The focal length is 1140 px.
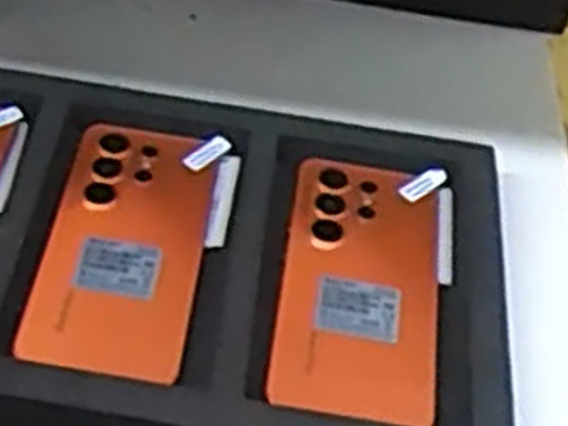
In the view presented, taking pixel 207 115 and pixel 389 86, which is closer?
pixel 207 115

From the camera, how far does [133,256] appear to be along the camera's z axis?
22.31 inches

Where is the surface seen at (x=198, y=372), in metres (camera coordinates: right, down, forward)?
(-0.038, 0.072, 0.512)

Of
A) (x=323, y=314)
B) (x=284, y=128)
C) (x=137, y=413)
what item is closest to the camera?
(x=137, y=413)

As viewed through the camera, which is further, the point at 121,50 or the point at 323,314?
the point at 121,50

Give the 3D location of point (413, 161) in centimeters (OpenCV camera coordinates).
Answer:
(7.1, -2.9, 63.6)

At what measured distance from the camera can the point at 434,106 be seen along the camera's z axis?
713 millimetres

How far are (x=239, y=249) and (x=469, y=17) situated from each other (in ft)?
0.957

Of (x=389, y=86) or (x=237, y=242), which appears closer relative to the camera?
(x=237, y=242)

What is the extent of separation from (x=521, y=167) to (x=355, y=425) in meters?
0.234

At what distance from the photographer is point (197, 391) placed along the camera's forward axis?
1.650ft

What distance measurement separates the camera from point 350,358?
540 mm

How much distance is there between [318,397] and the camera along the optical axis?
0.514 meters

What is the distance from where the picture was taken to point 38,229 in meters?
0.564

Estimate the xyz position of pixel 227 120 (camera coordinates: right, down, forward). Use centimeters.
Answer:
(-3.1, -5.2, 63.5)

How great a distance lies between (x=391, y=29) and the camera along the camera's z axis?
77.3 centimetres

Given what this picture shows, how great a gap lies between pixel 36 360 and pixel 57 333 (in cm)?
2.0

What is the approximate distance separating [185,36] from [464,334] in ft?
0.956

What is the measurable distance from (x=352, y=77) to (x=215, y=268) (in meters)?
0.204

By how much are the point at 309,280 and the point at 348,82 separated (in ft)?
0.638

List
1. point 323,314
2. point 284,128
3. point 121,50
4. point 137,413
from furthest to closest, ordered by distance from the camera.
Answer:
point 121,50 → point 284,128 → point 323,314 → point 137,413

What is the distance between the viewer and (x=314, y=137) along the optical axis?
24.90 inches

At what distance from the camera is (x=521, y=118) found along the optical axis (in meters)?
0.719
